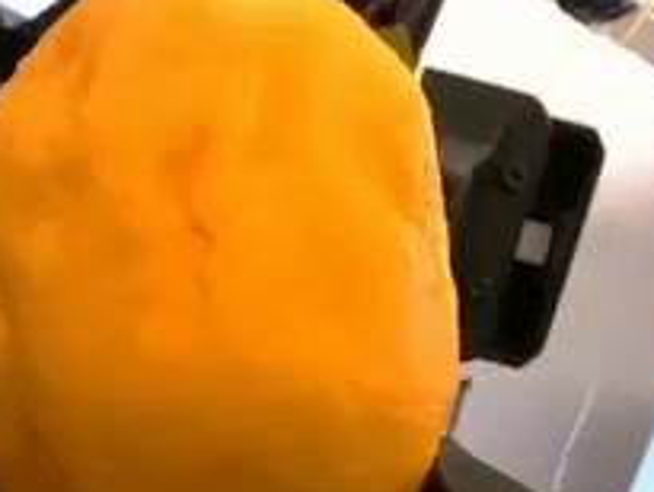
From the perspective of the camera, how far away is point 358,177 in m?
0.093

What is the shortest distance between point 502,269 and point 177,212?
0.161 m

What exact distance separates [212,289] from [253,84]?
18 mm

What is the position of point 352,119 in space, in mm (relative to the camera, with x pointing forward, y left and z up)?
(94, -2, 11)

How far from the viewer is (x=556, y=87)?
3923mm

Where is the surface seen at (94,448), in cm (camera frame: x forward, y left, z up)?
(8.8, 2.0, -1.8)

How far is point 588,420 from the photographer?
3.854 m

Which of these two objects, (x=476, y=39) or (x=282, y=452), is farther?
(x=476, y=39)

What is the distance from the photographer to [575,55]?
394.9cm

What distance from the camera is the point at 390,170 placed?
96 millimetres

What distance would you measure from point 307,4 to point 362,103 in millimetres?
10

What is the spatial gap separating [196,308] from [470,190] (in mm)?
146

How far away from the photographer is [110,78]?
9.0 cm

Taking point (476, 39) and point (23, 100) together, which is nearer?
point (23, 100)

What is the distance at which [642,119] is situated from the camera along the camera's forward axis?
158.24 inches

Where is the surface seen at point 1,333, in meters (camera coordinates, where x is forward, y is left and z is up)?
(0.090, 0.030, -0.008)

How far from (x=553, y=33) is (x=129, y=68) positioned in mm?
3978

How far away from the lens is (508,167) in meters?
0.233

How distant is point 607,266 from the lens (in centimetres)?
395.2
